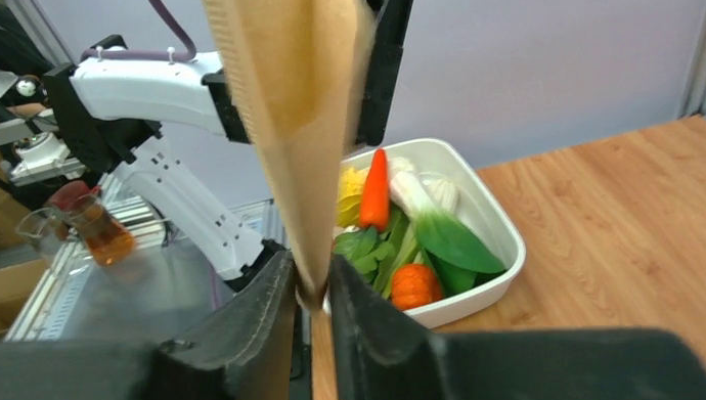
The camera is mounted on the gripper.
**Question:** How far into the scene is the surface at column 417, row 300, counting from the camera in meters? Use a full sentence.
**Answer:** The camera sees the surface at column 417, row 300 at a depth of 0.557m.

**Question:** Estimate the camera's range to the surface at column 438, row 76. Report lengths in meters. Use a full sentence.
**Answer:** The picture puts the surface at column 438, row 76 at a depth of 0.770m.

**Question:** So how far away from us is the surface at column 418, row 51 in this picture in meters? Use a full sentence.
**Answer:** Looking through the camera, the surface at column 418, row 51 is about 0.740m away.

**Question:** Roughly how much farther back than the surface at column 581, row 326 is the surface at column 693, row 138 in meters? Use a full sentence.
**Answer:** Compared with the surface at column 581, row 326, the surface at column 693, row 138 is farther from the lens by 0.208m.

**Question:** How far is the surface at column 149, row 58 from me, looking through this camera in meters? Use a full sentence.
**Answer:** The camera sees the surface at column 149, row 58 at a depth of 0.392m.

